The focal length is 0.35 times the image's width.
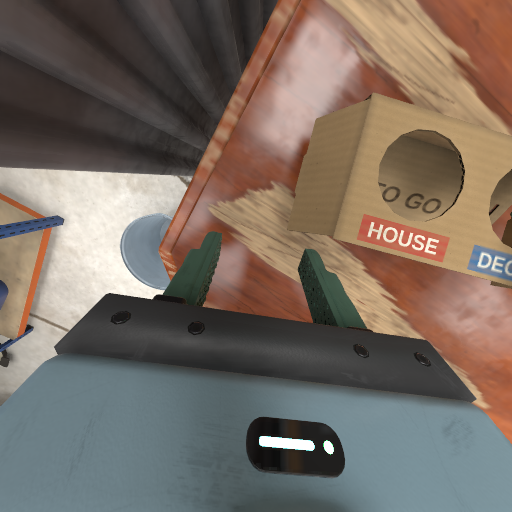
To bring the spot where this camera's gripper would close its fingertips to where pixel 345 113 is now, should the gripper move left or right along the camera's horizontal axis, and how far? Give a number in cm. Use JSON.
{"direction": "right", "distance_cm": 7.2}

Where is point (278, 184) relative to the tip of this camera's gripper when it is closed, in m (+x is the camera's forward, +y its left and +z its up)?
(0.101, -0.024, 0.088)

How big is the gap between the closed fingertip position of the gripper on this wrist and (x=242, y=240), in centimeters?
13.2

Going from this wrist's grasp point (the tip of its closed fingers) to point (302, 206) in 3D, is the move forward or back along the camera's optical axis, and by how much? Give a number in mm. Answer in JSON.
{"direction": "forward", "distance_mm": 35}

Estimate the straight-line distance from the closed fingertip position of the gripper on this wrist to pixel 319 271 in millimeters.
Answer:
47

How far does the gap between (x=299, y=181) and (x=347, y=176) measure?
0.048 meters

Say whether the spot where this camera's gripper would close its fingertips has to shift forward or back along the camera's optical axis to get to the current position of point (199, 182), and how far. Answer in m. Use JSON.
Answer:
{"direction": "forward", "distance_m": 0.102}

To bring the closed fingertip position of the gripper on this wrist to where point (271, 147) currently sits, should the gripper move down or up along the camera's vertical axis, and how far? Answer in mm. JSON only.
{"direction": "up", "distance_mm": 127}

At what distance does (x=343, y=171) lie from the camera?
0.162m

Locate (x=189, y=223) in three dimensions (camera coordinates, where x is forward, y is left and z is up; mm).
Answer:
(275, 91, 45)

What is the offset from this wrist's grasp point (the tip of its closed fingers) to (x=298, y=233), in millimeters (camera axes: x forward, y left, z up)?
(123, -54, 28)

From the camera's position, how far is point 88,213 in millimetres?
1061

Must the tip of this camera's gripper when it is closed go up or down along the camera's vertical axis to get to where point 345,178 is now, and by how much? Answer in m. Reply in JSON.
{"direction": "up", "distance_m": 0.059}

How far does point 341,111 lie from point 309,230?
0.106 metres

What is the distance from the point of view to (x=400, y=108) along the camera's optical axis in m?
0.156

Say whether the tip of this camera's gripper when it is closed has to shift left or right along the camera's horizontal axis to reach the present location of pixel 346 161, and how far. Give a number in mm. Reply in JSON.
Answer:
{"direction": "right", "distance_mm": 69}

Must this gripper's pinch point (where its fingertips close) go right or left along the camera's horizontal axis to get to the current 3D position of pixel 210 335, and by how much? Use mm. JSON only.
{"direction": "left", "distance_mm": 17}

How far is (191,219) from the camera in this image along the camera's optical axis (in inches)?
10.73

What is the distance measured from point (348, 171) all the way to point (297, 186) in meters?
0.050

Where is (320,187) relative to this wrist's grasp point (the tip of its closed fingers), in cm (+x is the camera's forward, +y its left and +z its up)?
(2.4, -5.3, 5.7)
